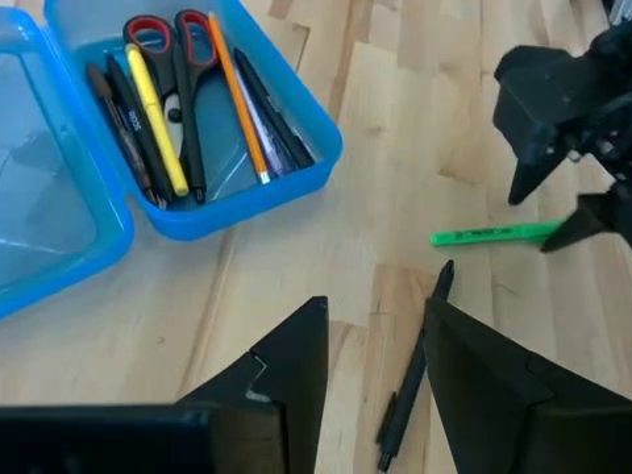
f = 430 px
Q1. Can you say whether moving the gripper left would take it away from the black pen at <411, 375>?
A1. Yes

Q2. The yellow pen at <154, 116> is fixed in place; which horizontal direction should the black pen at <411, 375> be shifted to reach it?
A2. Left

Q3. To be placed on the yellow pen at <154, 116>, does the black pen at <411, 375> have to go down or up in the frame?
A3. Up

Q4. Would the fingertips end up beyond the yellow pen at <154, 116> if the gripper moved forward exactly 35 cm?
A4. Yes

